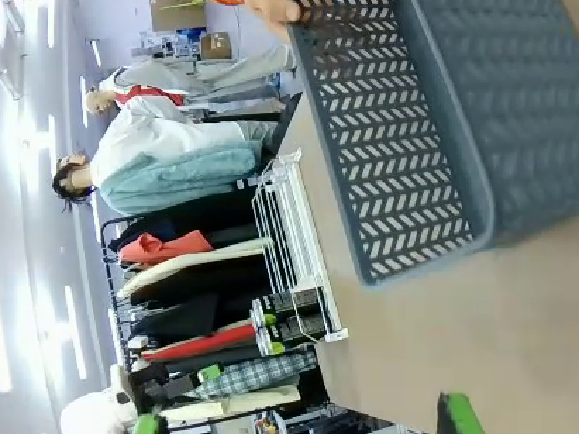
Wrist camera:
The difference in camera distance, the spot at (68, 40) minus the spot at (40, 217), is 1.0 meters.
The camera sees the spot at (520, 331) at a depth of 0.4 meters.
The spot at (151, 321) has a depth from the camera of 2.0 meters.
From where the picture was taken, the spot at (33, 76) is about 4.3 meters away.
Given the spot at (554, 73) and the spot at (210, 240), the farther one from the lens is the spot at (210, 240).
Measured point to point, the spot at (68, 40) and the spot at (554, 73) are 5.9 meters apart.
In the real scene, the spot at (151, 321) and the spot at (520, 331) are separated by 1.8 meters, point to point.
